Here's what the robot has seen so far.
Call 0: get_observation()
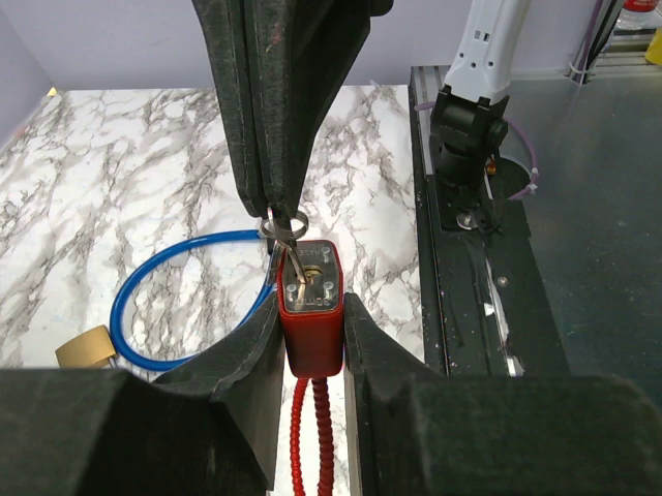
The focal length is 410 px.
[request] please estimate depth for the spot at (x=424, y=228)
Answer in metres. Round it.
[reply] About 0.55 m
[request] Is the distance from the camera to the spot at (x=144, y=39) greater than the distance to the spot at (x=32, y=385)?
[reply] Yep
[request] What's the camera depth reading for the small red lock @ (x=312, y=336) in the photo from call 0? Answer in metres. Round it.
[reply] About 0.12 m
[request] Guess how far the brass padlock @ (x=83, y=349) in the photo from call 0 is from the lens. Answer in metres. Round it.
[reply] About 0.45 m
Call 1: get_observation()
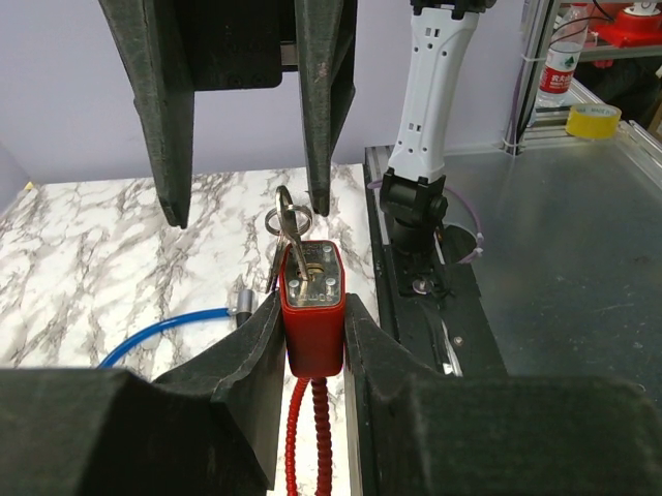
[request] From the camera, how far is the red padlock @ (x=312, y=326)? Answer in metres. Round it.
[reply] About 0.11 m
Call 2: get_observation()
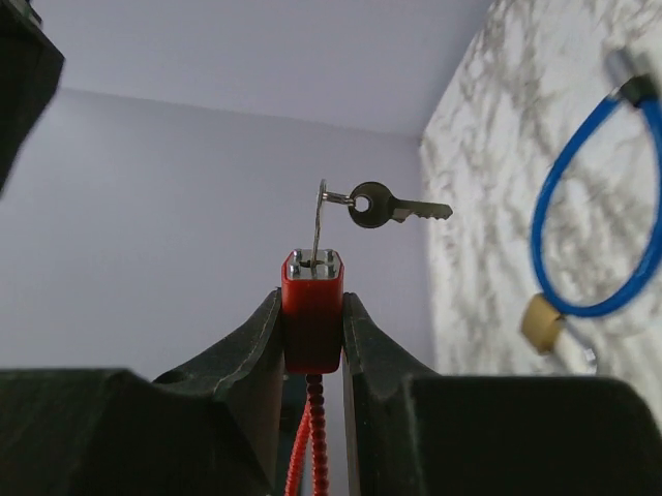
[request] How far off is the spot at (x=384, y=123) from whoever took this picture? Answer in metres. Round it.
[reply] About 0.99 m
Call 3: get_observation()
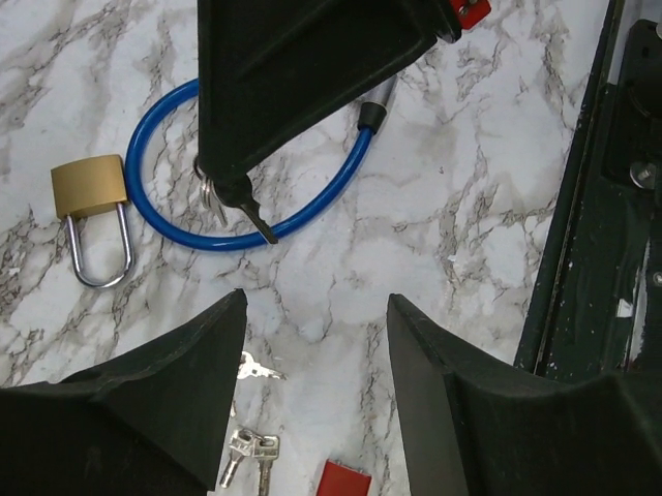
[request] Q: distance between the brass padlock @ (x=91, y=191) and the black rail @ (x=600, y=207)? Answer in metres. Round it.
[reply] About 0.44 m
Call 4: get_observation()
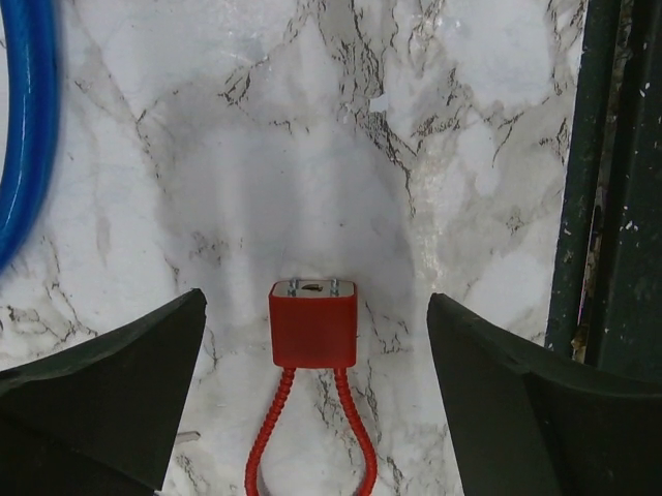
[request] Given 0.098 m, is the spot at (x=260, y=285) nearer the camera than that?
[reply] Nope
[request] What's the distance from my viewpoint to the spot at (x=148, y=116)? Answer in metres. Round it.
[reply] About 0.14 m
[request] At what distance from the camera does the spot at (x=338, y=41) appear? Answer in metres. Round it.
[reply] About 0.14 m
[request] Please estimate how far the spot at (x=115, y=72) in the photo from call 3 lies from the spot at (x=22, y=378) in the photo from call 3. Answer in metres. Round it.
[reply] About 0.28 m
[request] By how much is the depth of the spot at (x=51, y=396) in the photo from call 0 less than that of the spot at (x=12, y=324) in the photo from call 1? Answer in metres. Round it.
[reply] 0.56 m
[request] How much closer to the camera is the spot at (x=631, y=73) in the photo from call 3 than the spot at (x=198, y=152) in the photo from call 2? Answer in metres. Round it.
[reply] 0.48 m
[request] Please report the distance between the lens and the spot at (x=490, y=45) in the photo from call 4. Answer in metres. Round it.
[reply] About 0.14 m
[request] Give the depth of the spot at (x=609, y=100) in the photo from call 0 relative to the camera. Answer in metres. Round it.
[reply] About 0.69 m
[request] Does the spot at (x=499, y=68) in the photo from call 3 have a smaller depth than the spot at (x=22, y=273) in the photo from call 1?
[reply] Yep
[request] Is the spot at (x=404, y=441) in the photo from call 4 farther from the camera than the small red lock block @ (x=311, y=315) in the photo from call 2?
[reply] Yep
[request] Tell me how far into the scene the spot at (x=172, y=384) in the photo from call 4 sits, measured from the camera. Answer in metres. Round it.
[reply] About 0.12 m
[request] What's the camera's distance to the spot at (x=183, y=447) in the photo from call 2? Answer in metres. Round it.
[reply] About 0.05 m
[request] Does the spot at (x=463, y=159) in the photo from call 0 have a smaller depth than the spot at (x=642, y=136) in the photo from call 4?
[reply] Nope
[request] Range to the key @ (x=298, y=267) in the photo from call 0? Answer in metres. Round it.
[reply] About 0.12 m
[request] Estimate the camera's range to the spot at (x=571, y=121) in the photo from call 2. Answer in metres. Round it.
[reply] About 0.46 m
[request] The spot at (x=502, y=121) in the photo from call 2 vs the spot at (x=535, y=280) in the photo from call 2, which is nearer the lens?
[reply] The spot at (x=535, y=280) in the photo from call 2
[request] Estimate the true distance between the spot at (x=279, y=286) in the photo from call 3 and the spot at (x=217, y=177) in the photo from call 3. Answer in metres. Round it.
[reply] About 0.20 m
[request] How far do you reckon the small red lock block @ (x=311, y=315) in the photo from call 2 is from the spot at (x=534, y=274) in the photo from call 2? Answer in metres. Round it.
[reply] About 0.43 m
